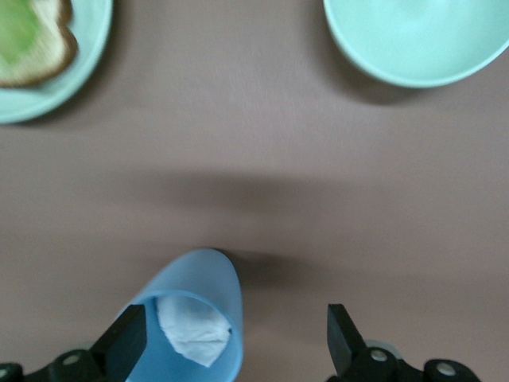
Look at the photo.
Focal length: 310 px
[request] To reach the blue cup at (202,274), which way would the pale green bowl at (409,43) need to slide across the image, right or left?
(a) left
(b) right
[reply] a
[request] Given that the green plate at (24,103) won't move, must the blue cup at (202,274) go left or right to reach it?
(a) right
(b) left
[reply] b
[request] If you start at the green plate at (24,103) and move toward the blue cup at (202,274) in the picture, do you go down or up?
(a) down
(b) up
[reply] a
